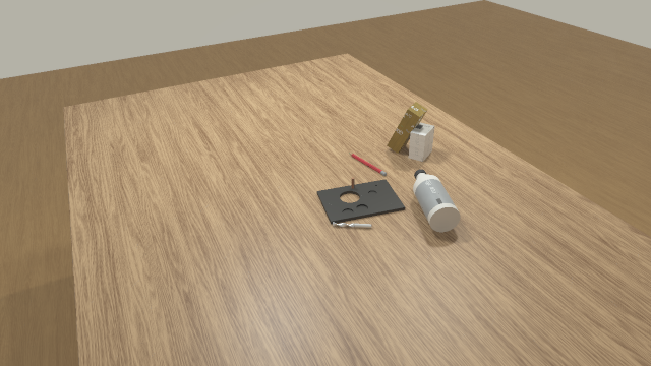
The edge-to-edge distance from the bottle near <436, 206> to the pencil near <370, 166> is 8.5 centimeters.
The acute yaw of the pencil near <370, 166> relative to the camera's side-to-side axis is 52°.
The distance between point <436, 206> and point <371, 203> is 17.1 centimeters.
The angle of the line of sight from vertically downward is 56°.
